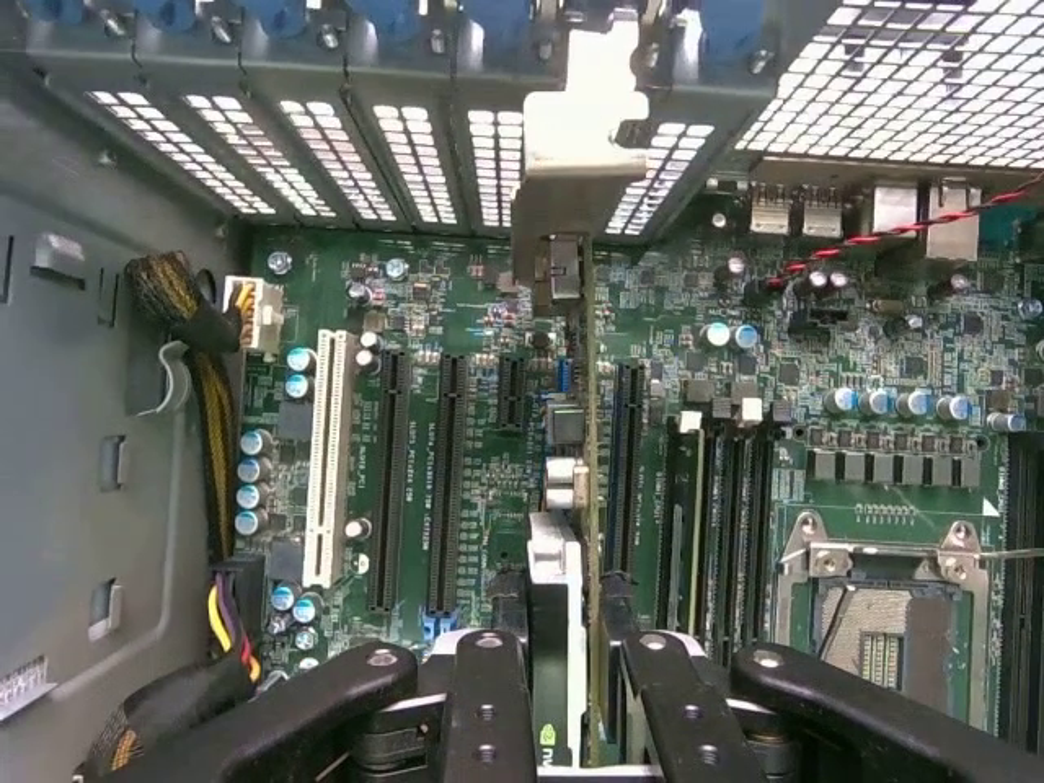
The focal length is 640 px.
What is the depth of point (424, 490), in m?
0.23
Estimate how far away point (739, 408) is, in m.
0.21
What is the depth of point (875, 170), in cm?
19.9
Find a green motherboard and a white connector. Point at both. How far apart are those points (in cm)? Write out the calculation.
Green motherboard: pixel (780, 473), depth ≈ 22.8 cm
White connector: pixel (263, 317), depth ≈ 20.7 cm
Difference in the image plane ≈ 18.4 cm
Depth difference = 22.8 - 20.7 = 2.1 cm
Distance = √(difference in the image plane² + depth difference²) = √(18.4² + 2.1²) = 18.5 cm
